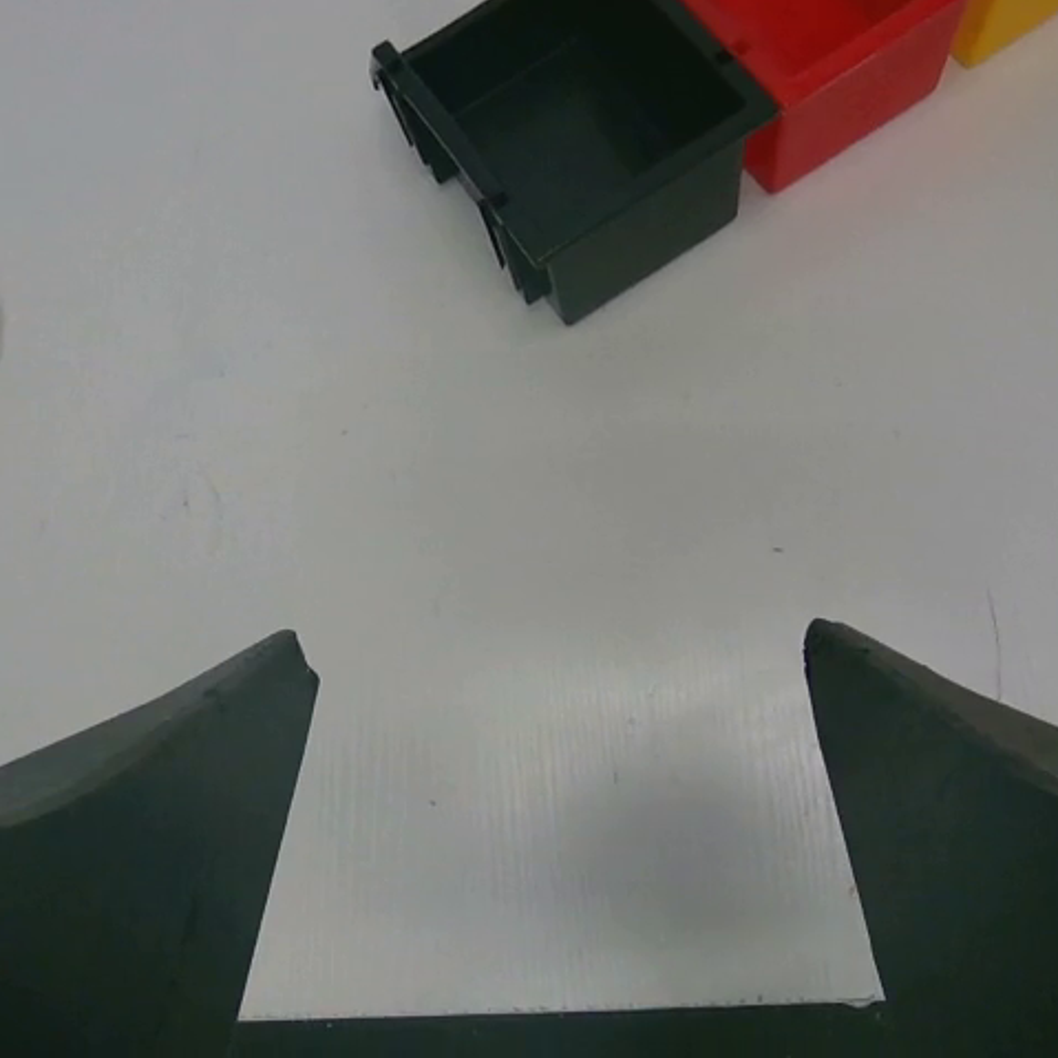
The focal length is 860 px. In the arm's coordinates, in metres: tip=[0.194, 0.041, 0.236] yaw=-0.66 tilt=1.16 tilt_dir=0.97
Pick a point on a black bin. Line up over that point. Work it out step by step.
Black bin: at (593, 120)
Spot straight below the gripper: (627, 726)
Error right in the picture: about -0.012 m
Error up in the picture: about 0.302 m
Picture right, in the arm's axes = (cos(yaw), sin(yaw)) = (cos(-0.66), sin(-0.66)) = (0.790, -0.613)
Picture up, in the arm's axes = (-sin(yaw), cos(yaw)) = (0.613, 0.790)
Move = error right * picture right + error up * picture up = -0.012 * (0.790, -0.613) + 0.302 * (0.613, 0.790) = (0.176, 0.246) m
Target = tip + move = (0.194, 0.041) + (0.176, 0.246) = (0.370, 0.287) m
Distance to move = sqrt(0.176^2 + 0.246^2) = 0.302 m
Already lined up (within 0.02 m)? 0.302 >= 0.02, so no
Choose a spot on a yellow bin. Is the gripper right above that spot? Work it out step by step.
Yellow bin: at (995, 32)
Spot straight below the gripper: (627, 726)
Error right in the picture: about 0.181 m
Error up in the picture: about 0.318 m
Picture right, in the arm's axes = (cos(yaw), sin(yaw)) = (cos(-0.66), sin(-0.66)) = (0.790, -0.613)
Picture up, in the arm's axes = (-sin(yaw), cos(yaw)) = (0.613, 0.790)
Move = error right * picture right + error up * picture up = 0.181 * (0.790, -0.613) + 0.318 * (0.613, 0.790) = (0.338, 0.140) m
Target = tip + move = (0.194, 0.041) + (0.338, 0.140) = (0.532, 0.181) m
Distance to move = sqrt(0.338^2 + 0.140^2) = 0.366 m
Lined up (within 0.02 m)? 0.366 >= 0.02, so no
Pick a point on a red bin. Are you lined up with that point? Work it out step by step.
Red bin: at (842, 62)
Spot straight below the gripper: (627, 726)
Error right in the picture: about 0.098 m
Error up in the picture: about 0.259 m
Picture right, in the arm's axes = (cos(yaw), sin(yaw)) = (cos(-0.66), sin(-0.66)) = (0.790, -0.613)
Picture up, in the arm's axes = (-sin(yaw), cos(yaw)) = (0.613, 0.790)
Move = error right * picture right + error up * picture up = 0.098 * (0.790, -0.613) + 0.259 * (0.613, 0.790) = (0.236, 0.145) m
Target = tip + move = (0.194, 0.041) + (0.236, 0.145) = (0.430, 0.186) m
Distance to move = sqrt(0.236^2 + 0.145^2) = 0.277 m
Lined up (within 0.02 m)? 0.277 >= 0.02, so no
